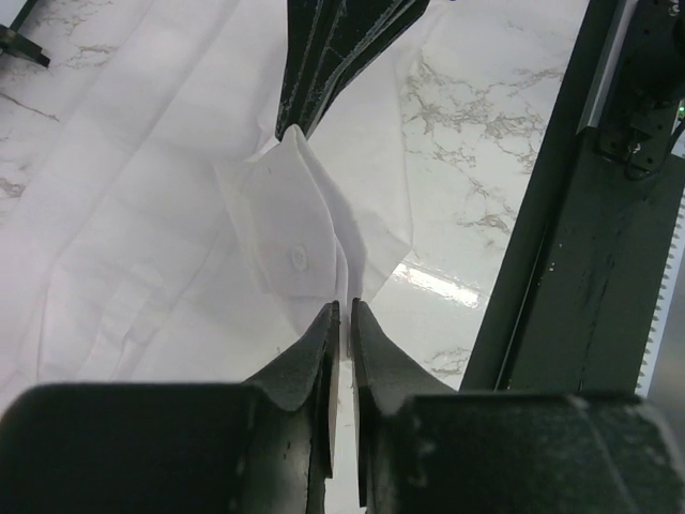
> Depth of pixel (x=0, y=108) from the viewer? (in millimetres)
375 mm.
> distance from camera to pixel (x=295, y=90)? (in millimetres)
149 mm.
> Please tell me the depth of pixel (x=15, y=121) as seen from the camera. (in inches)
14.7 in.
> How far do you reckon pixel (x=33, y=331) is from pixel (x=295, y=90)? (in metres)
0.326 m.
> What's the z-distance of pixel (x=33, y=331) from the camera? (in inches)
13.3 in.
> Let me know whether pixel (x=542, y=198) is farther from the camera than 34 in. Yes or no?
No.
